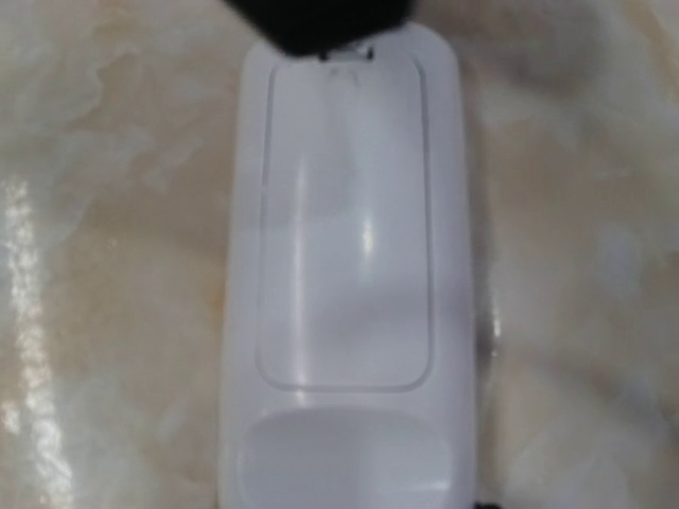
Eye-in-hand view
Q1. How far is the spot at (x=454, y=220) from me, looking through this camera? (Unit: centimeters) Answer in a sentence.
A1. The scene depth at the spot at (x=454, y=220) is 9.5cm.

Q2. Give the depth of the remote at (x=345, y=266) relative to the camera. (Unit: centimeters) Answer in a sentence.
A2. The scene depth at the remote at (x=345, y=266) is 8.7cm.

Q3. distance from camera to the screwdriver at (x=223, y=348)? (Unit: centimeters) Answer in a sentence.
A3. This image doesn't seem to have a screwdriver in it.

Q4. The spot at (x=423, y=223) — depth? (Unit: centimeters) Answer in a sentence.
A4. From the viewpoint of this photo, the spot at (x=423, y=223) is 9.0cm away.

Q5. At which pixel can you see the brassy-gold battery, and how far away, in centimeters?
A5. There isn't a brassy-gold battery in this view.

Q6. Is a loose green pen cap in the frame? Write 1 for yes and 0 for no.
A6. 0

